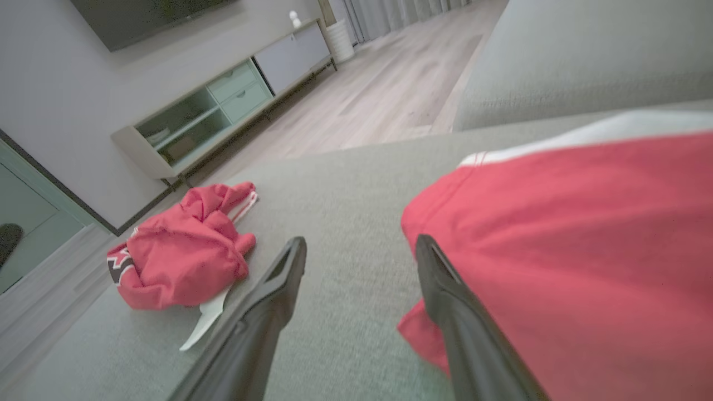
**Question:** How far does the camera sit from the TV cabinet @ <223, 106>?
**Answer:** 1886 millimeters

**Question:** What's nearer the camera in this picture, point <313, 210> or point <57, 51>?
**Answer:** point <313, 210>

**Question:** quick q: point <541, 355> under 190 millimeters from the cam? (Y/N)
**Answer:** Y

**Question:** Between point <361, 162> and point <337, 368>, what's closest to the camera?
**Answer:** point <337, 368>

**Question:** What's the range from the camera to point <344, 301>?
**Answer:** 185 millimeters

